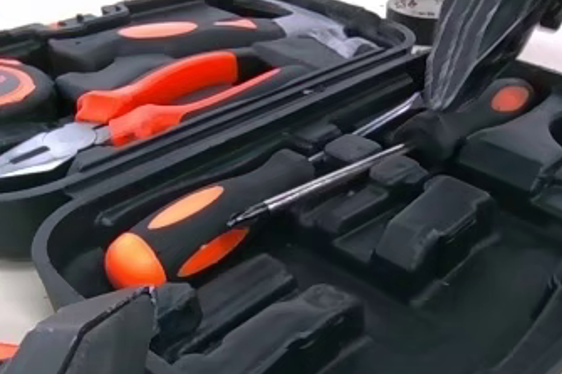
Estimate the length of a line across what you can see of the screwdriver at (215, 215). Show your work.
True span: about 2.2 cm
Endpoints: (200, 188), (234, 248)
Span in pixels = sqrt((234 - 200)^2 + (248 - 188)^2) = 69 px
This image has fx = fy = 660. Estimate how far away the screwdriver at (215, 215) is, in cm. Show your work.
Depth = focal length * true span / span in pixels = 660 * 2.2 / 69 = 21.0 cm
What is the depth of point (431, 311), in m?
0.20
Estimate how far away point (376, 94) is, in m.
0.29
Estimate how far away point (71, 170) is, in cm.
23.2
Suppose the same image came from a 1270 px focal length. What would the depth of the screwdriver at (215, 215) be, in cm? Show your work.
Depth = focal length * true span / span in pixels = 1270 * 2.2 / 69 = 40.5 cm
